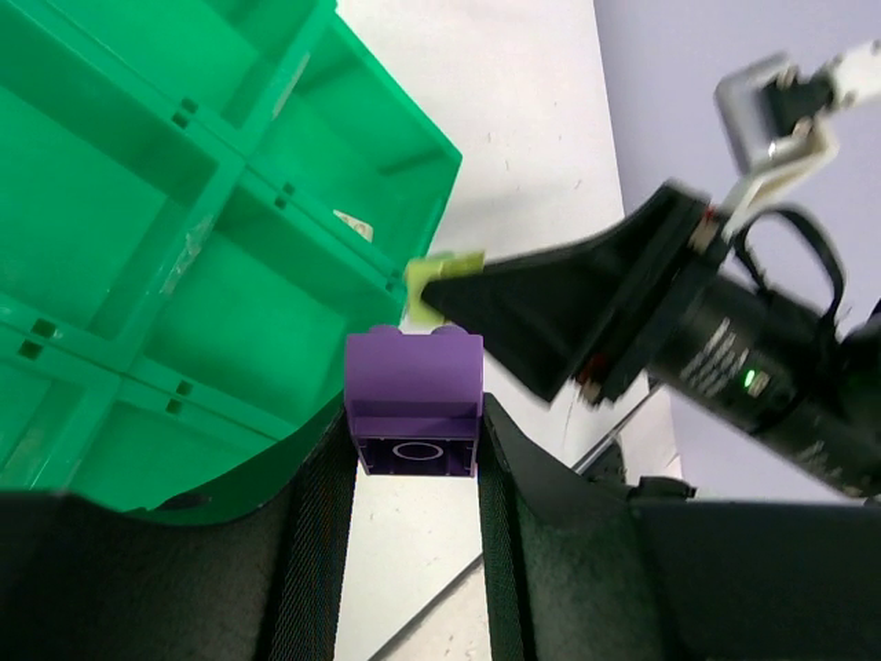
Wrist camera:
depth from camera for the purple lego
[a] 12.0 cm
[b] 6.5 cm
a
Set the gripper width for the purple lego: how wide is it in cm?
3.1 cm
